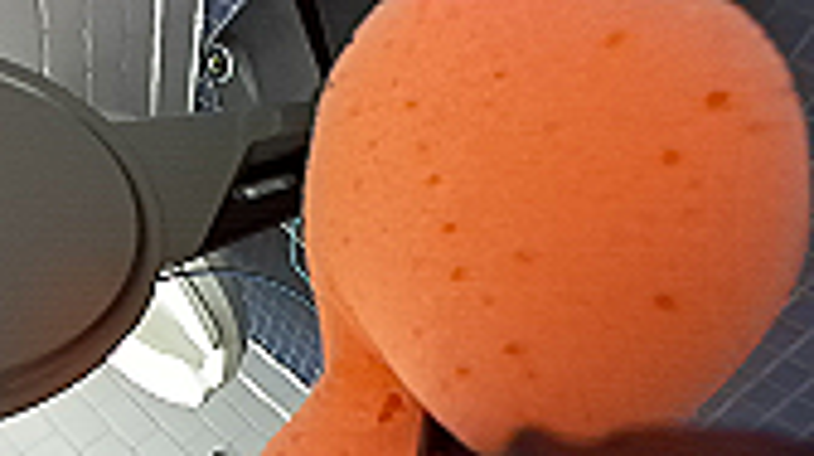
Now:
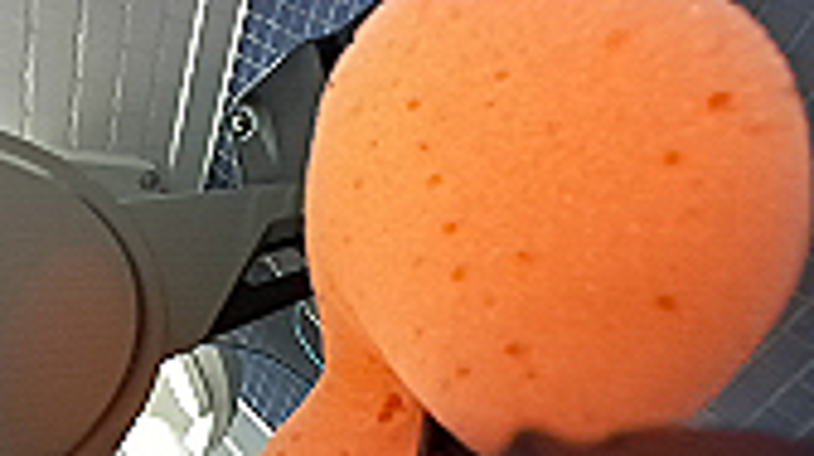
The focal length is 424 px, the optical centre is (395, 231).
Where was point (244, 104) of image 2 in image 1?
[218, 42]
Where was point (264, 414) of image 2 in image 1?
[273, 351]
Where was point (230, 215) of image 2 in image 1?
[211, 135]
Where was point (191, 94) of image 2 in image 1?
[164, 42]
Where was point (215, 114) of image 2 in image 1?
[192, 61]
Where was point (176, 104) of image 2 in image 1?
[150, 54]
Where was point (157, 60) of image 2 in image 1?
[123, 7]
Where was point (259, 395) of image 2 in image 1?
[268, 335]
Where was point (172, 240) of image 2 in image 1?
[159, 157]
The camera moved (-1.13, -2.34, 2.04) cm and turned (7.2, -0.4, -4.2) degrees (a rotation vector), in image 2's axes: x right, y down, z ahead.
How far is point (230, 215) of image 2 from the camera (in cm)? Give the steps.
In image 1: (211, 135)
Lens distortion: small
Corrected for the turn = (211, 135) rotated by (-7.2, 0.4, 4.2) degrees = (224, 177)
Disparity in y = 177 - 215 = -38 px
Pixels from centre = 177 - 231 = -54 px
Depth = (focal length * move down - pixels from centre * move ahead) / disparity = (424 * (-2.34) - (-54) * 2.04) / (-38) = (-992.16 - (-110.16)) / (-38) = -882 / (-38) = 23.2 cm
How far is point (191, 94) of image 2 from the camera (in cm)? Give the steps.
In image 1: (164, 42)
Lens distortion: small
Corrected for the turn = (164, 42) rotated by (-7.2, 0.4, 4.2) degrees = (191, 88)
Disparity in y = 88 - 94 = -6 px, too small to triangulate
Depth by eye: about 111.9 cm
